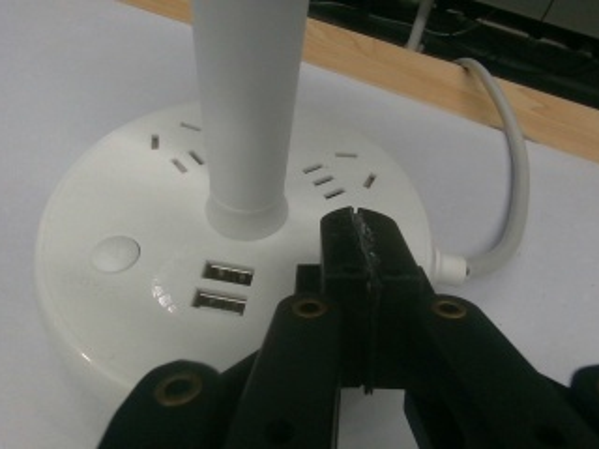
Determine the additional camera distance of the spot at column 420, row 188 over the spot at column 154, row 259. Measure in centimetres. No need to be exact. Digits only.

7

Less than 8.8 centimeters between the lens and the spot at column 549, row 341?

No.

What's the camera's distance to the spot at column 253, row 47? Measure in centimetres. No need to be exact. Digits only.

8

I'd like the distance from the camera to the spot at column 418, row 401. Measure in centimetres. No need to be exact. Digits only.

7

